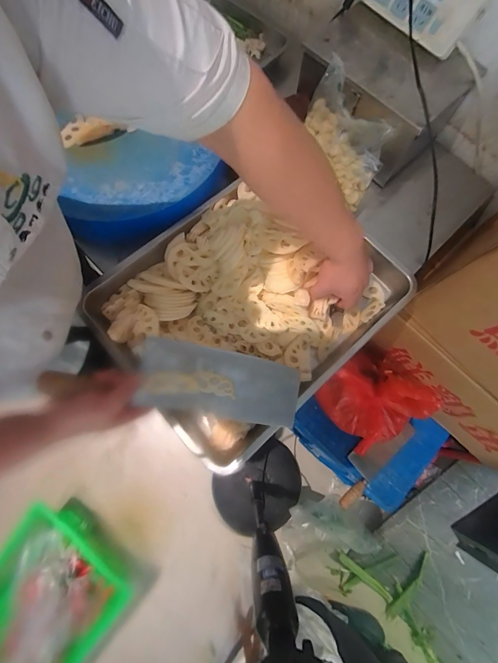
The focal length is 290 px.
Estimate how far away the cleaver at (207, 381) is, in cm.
40.2
